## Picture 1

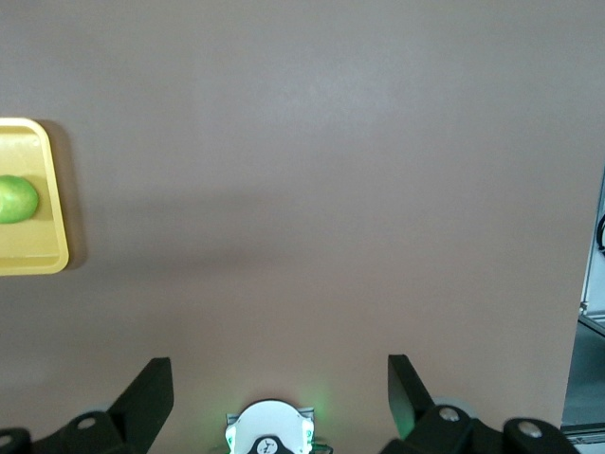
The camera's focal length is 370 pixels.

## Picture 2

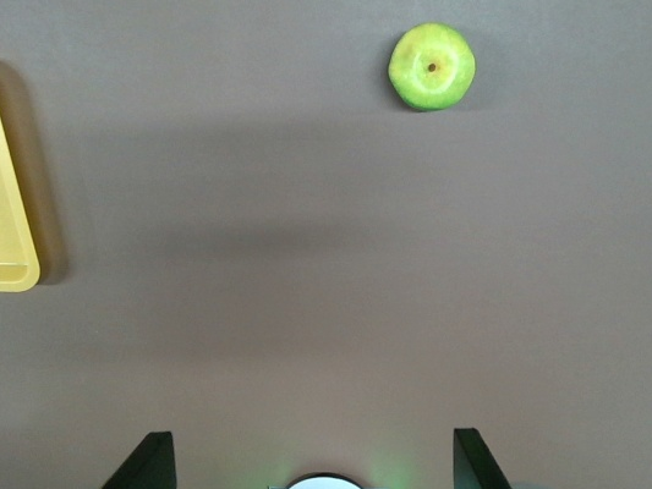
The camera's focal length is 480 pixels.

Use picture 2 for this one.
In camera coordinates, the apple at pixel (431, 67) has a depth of 0.442 m.
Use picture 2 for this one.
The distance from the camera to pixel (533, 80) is 0.486 m.
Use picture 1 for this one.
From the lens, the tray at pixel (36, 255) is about 0.662 m away.
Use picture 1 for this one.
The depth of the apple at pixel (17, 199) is 0.583 m.
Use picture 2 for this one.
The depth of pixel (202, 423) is 0.680 m.
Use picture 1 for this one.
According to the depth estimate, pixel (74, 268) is 0.677 m from the camera.
